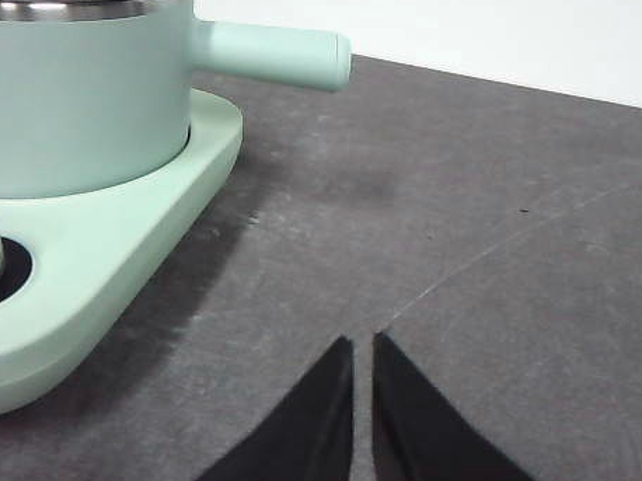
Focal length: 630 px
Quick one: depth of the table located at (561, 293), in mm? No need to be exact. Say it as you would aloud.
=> three hundred seventy-one millimetres
